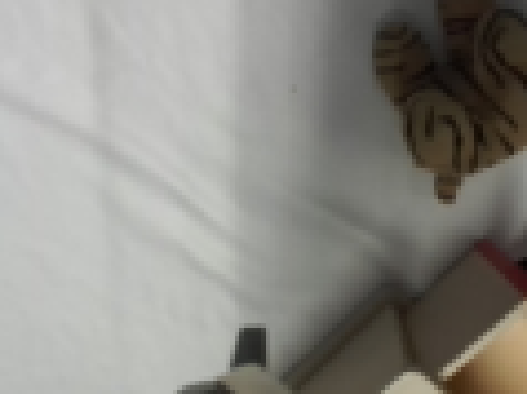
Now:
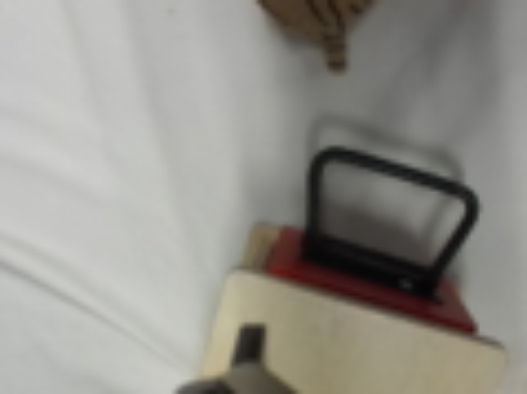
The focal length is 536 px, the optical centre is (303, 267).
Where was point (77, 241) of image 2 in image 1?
[133, 297]
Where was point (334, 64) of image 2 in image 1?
[444, 203]
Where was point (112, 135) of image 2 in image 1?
[200, 208]
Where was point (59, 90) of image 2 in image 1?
[157, 152]
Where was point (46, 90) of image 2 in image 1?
[142, 148]
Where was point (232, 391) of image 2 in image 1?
on the gripper
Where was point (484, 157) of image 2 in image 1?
out of view
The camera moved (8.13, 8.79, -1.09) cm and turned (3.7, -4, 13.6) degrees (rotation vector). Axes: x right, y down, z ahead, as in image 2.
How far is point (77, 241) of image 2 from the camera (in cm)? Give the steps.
Match in image 1: (133, 297)
Lens distortion: small
Without the rotation = (133, 297) rotated by (-3.7, 4, -13.6) degrees = (188, 365)
Disparity in y = 365 - 241 = 124 px
Pixels from centre = 365 - 267 = 98 px
Depth = (focal length * move down - pixels from centre * move ahead) / disparity = (536 * 8.79 - 98 * (-1.09)) / 124 = (4711.44 - (-106.82)) / 124 = 4818.26 / 124 = 38.9 cm
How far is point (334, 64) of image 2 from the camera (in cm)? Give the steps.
Match in image 1: (444, 203)
Lens distortion: small
Without the rotation = (444, 203) rotated by (-3.7, 4, -13.6) degrees = (468, 201)
Disparity in y = 201 - 64 = 137 px
Pixels from centre = 201 - 267 = -66 px
Depth = (focal length * move down - pixels from centre * move ahead) / disparity = (536 * 8.79 - (-66) * (-1.09)) / 137 = (4711.44 - 71.94) / 137 = 4639.5 / 137 = 33.9 cm
